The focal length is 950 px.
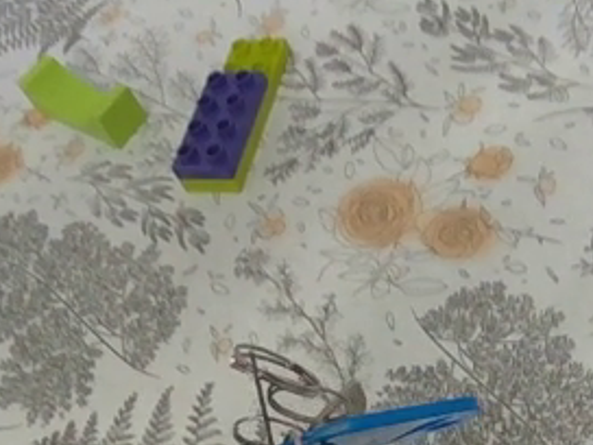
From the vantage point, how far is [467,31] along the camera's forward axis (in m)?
0.491

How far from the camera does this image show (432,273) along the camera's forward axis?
0.411m

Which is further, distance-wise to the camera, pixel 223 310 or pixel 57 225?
pixel 57 225

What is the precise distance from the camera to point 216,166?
1.541 ft

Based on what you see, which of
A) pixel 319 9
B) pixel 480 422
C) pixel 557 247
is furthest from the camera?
pixel 319 9

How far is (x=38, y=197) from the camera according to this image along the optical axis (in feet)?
1.726

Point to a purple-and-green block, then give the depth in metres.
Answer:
(230,118), 0.479 metres

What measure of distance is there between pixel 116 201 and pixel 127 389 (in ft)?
0.382

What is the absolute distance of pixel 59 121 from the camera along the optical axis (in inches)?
21.59

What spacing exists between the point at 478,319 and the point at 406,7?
0.199m

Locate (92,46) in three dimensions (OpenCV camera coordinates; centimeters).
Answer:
(-12.4, -10.5, 59.1)

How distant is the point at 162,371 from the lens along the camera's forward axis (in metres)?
0.427

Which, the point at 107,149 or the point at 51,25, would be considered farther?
the point at 51,25

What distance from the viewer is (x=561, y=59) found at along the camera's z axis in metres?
0.460

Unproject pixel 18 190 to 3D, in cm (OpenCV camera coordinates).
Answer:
(-15.6, -1.7, 53.5)

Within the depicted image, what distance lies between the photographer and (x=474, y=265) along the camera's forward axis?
40.6 cm

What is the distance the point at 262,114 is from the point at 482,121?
4.52 inches

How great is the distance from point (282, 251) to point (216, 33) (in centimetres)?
17.0
